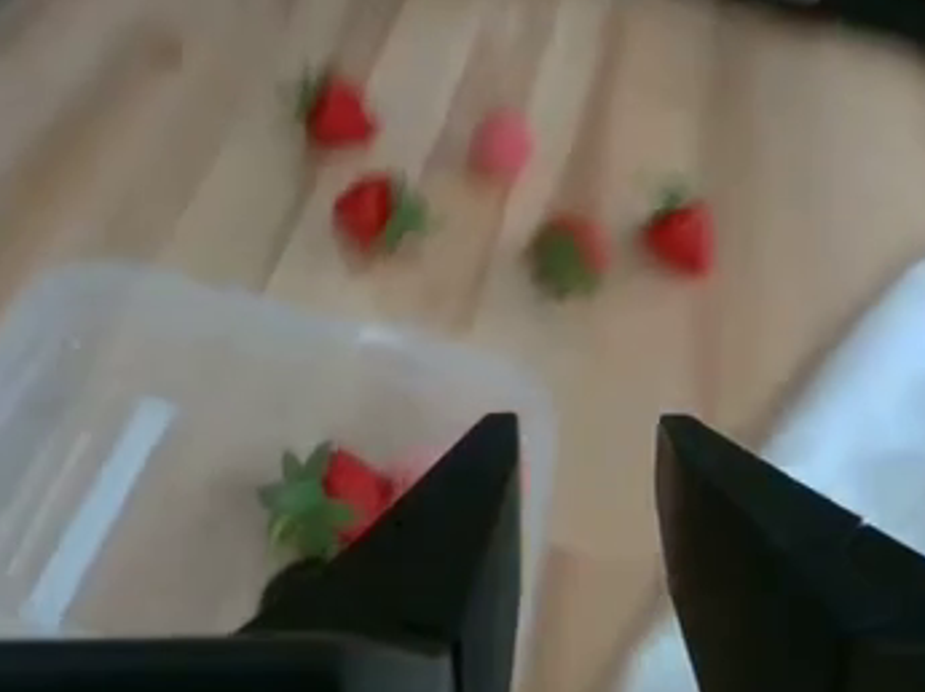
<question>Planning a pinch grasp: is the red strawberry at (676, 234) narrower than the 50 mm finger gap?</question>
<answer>Yes</answer>
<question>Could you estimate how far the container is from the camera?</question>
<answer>About 285 mm</answer>
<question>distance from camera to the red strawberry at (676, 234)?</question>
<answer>About 409 mm</answer>
